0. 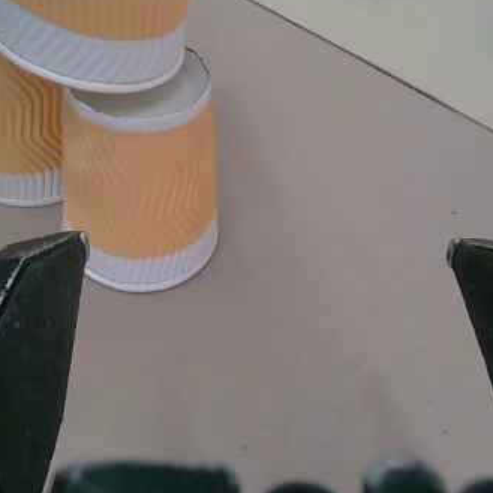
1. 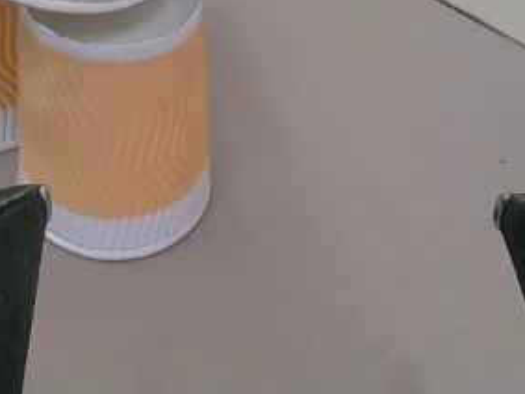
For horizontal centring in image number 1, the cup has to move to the right.
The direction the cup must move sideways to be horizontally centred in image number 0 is right.
